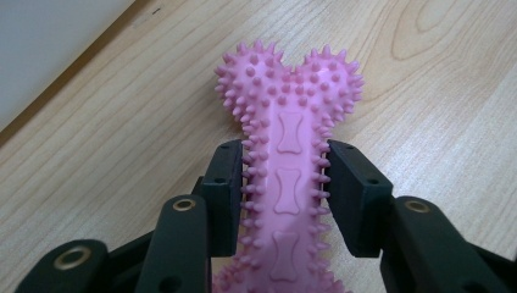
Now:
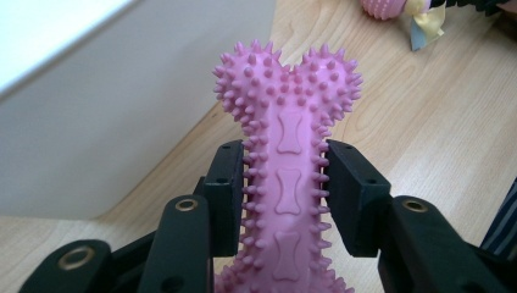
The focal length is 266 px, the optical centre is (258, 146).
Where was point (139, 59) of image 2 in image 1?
out of view
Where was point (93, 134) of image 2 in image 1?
out of view
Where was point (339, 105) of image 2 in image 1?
moved
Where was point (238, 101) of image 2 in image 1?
moved
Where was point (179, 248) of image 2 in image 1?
on the gripper
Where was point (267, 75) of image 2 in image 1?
moved
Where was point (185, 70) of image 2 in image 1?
out of view
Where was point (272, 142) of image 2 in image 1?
moved
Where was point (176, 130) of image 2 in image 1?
[48, 13]
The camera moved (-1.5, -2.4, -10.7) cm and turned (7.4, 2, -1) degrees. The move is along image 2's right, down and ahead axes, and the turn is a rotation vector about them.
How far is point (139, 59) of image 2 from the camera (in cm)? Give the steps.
Match in image 1: out of view, so can't triangulate
Estimated depth ≈ 11.9 cm
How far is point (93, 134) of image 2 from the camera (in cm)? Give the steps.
Match in image 1: out of view, so can't triangulate
Estimated depth ≈ 12.8 cm
